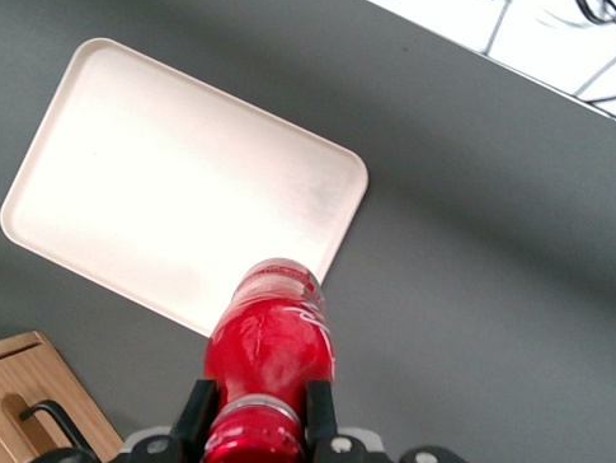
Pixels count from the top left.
Operator: Work out how far the tray at <179, 183> is from the camera's viewpoint. Answer in centimeters. Return JSON.
Robot: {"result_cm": 57.9}
Operator: How far away does the bottle at <268, 355> sit from the point where this was shot in centimeters? Return JSON.
Robot: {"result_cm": 15.5}
Operator: Let me check the distance from the tray at <179, 183> to the spot at pixel <285, 251>. Answer in centimeters. Return JSON.
Robot: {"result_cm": 14.9}
Operator: Tell me the distance between the camera and the spot at pixel <596, 10>. Answer in centimeters. Return JSON.
Robot: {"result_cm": 60.4}
Operator: Find the distance between the spot at pixel <562, 187> and the camera. Answer in centimeters. Return JSON.
Robot: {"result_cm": 59.2}
Operator: Could you estimate how far the spot at pixel <88, 169> is from the camera in centimeters? Return JSON.
Robot: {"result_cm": 57.7}
Operator: Can you estimate how far the bottle at <268, 355> is from the spot at pixel <596, 10> in centimeters? Return JSON.
Robot: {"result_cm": 65.0}
Operator: Is it more than 100 centimetres from the camera to the spot at pixel <285, 251>? Return JSON.
Robot: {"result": false}
